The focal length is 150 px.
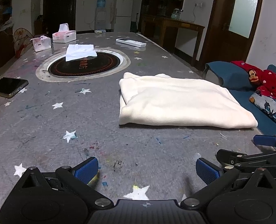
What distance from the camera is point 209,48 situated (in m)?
2.13

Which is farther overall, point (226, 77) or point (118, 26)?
point (118, 26)

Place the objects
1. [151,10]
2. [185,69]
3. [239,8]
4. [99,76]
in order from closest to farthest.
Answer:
[99,76], [185,69], [239,8], [151,10]

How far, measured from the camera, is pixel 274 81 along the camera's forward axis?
92.3 cm

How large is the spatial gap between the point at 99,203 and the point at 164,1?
4382 millimetres

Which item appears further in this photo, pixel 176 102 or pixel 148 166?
pixel 176 102

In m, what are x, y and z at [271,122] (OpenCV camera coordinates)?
(1.030, 0.062, 0.837)

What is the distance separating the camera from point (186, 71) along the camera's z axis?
0.46 m

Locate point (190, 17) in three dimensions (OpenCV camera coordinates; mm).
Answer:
(920, -1749, 2290)

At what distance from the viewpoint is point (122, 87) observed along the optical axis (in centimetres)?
28.8

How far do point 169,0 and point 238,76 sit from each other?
2.87 meters

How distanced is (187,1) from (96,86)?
2971mm

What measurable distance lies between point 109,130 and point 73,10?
4.88 metres

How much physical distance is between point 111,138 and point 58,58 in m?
0.46

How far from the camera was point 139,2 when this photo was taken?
12.720 feet

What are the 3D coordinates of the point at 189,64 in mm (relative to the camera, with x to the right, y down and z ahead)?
(932, -875, 2575)

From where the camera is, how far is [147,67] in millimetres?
442

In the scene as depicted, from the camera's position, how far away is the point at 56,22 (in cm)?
349.1

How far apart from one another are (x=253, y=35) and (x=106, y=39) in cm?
172.3

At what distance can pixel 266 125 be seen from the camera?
31.72 inches

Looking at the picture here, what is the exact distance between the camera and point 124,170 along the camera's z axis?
0.18 metres

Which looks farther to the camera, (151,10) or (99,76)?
(151,10)

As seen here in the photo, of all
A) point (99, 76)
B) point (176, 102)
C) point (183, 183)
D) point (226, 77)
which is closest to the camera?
point (183, 183)
